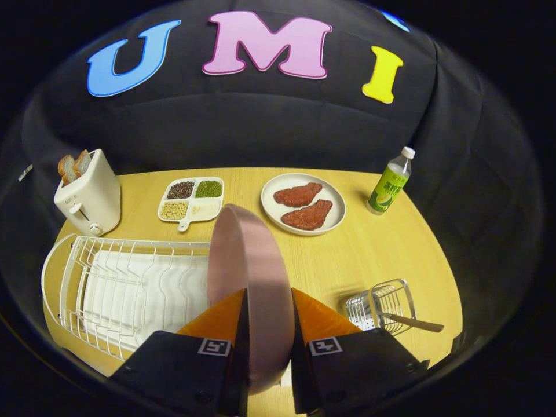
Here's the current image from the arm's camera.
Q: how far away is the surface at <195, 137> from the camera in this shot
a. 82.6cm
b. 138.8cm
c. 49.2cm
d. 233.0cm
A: c
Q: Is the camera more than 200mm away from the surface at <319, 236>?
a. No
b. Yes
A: b
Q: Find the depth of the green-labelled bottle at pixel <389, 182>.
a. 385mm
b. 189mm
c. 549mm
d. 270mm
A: a
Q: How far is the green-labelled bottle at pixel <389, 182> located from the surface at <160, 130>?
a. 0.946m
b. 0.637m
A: b
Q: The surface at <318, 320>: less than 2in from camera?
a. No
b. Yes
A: a
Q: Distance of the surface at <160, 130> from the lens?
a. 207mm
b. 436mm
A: b
